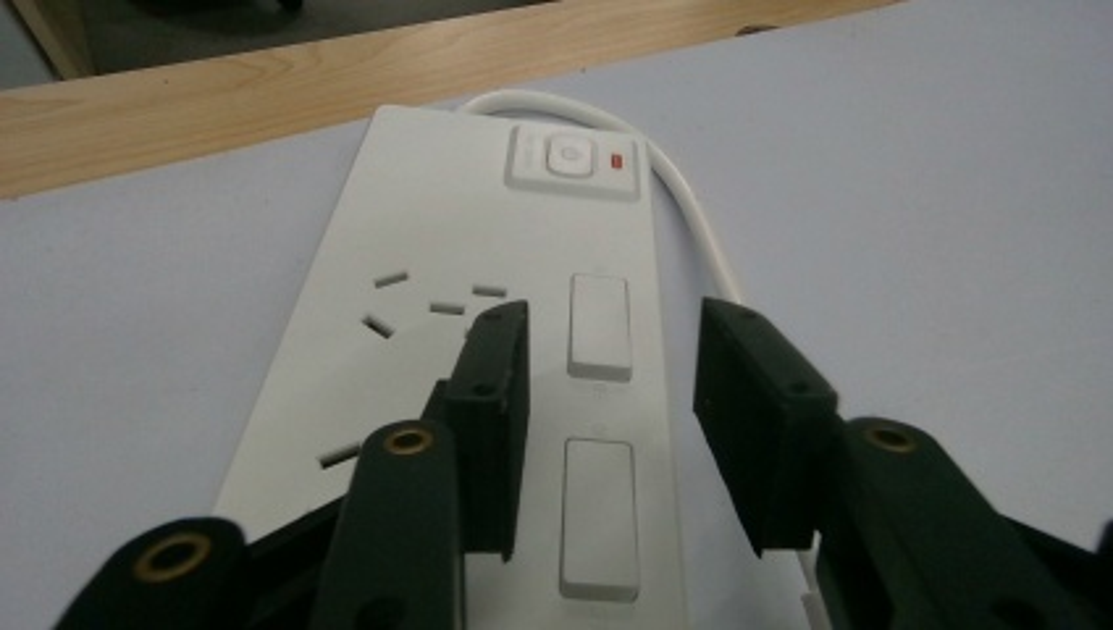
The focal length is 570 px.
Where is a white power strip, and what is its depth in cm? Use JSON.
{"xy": [492, 211], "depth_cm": 15.2}
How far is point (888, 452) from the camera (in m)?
0.07
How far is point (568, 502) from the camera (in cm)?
10.8
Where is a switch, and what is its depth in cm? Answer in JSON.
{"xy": [599, 505], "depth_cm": 10.8}
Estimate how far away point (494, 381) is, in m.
0.07
